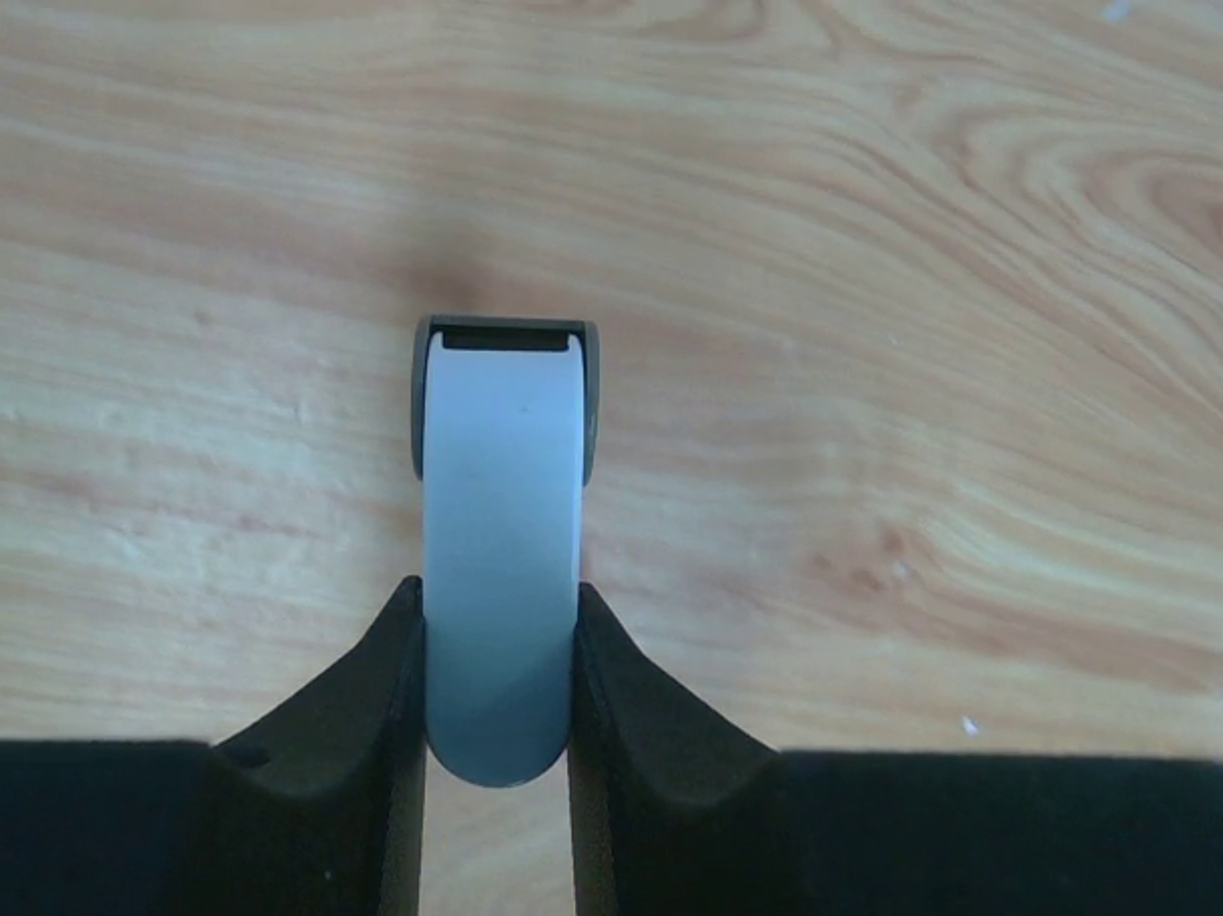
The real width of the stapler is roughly two centimetres.
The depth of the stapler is twelve centimetres.
